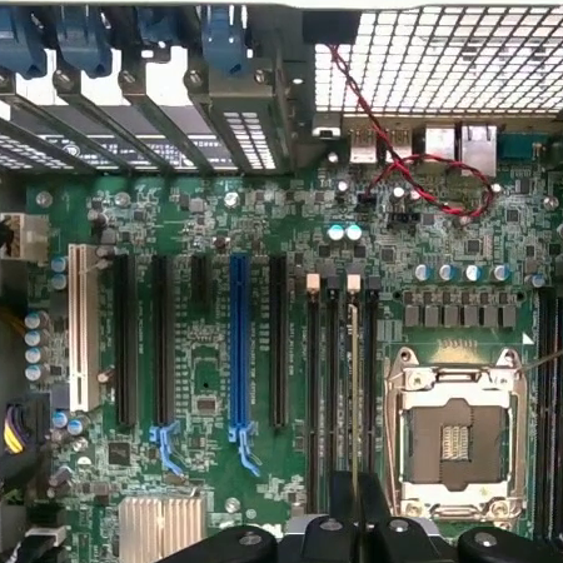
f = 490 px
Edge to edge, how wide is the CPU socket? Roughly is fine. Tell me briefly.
The width across the CPU socket works out to 7 cm.
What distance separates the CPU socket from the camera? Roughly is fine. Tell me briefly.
The estimated depth of the CPU socket from the camera is 27 cm.
